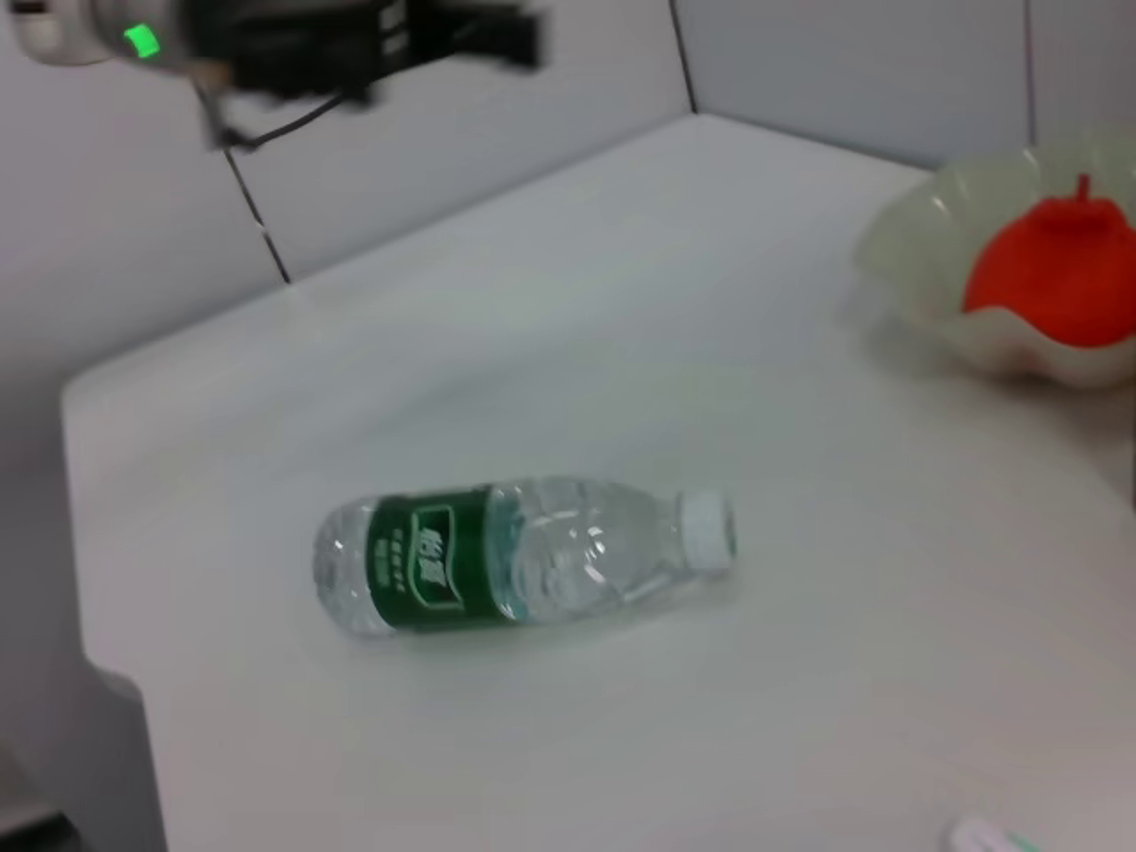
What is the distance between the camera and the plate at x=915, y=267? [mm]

567 millimetres.

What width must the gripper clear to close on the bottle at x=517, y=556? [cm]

6.0 centimetres.

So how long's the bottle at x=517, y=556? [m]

0.182 metres.

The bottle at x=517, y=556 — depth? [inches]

16.9 inches.

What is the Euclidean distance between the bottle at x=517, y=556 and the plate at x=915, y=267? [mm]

279 millimetres.

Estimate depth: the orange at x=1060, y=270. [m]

0.481 metres.

